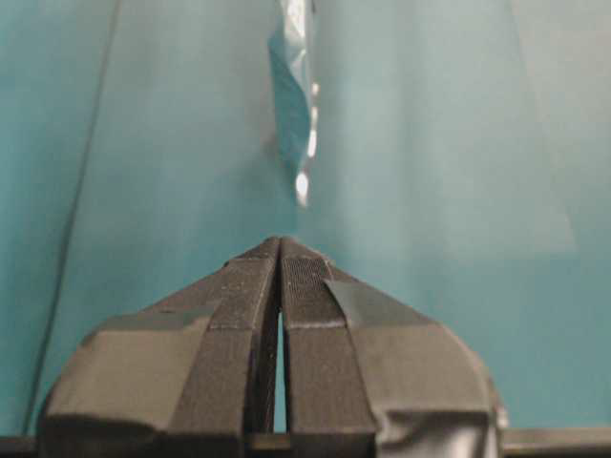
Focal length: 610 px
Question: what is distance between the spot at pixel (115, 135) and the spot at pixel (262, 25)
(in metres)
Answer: Roughly 0.155 metres in a straight line.

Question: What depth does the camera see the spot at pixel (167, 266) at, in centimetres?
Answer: 37.6 centimetres, roughly.

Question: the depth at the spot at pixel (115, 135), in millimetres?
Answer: 431 millimetres, roughly.

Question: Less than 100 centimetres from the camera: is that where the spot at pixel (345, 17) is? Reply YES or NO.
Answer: YES.

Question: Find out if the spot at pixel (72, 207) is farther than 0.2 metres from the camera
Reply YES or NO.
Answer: YES.

